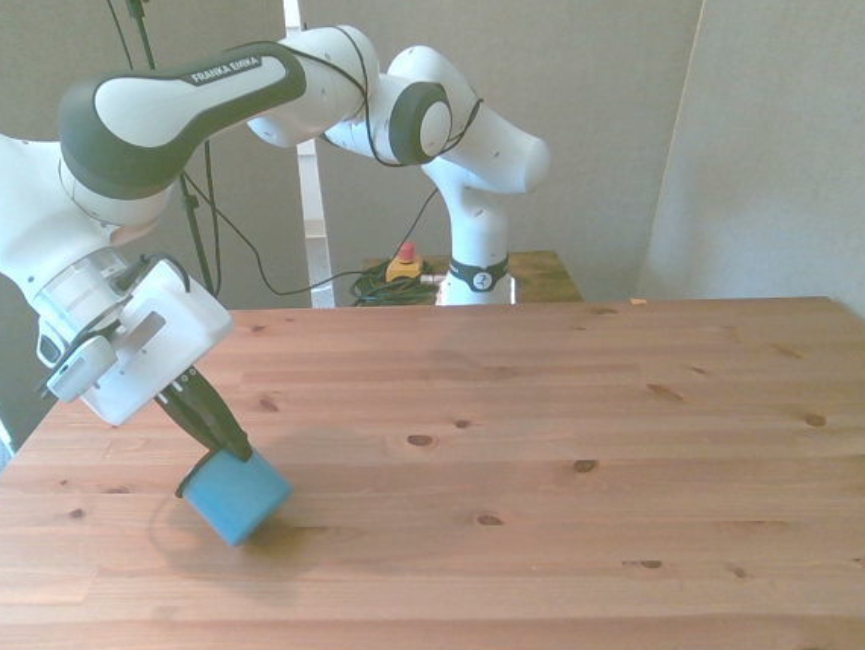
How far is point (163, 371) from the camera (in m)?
0.52
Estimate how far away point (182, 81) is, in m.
0.50
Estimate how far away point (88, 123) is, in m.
0.44
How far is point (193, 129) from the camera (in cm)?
49.0
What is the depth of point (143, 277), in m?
0.49
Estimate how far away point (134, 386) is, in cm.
54.0
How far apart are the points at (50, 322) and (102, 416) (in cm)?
12.3
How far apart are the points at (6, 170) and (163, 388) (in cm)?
21.8
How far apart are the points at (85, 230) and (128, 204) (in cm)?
4.5
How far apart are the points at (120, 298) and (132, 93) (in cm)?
16.3
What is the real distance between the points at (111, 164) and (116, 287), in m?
0.10
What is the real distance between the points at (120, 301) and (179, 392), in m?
0.10
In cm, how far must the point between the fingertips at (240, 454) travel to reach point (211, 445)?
2.8
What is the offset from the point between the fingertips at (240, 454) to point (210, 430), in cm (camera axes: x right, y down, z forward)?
-2.3, -2.6, -2.0
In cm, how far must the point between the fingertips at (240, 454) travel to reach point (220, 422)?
4.1
